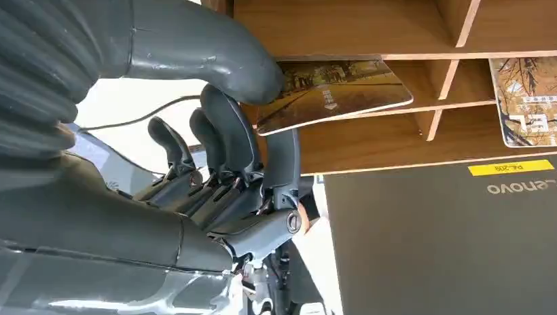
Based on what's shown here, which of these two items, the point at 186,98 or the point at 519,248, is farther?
the point at 186,98

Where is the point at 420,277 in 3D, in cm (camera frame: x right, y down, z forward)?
(11.5, 9.7, 23.6)

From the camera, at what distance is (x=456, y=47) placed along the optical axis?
4.87 inches

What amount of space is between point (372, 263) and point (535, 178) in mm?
184

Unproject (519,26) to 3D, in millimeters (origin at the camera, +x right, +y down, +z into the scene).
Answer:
(104, -57, 127)

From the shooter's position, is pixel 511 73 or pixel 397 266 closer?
pixel 511 73

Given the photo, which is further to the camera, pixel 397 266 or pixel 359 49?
pixel 397 266

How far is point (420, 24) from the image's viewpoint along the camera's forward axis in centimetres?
13.1

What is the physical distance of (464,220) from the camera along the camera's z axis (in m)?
0.26

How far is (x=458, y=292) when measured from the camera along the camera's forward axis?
0.736 feet

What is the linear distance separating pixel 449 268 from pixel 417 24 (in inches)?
7.83

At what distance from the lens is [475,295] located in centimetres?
22.1

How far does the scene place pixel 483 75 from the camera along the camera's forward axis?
14.5 centimetres

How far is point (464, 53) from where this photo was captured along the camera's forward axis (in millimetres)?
123

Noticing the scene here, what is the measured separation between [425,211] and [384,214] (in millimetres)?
38

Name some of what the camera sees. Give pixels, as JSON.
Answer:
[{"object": "card", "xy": [342, 91]}]

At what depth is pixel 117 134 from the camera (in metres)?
0.40

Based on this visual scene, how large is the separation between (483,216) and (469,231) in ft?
0.08
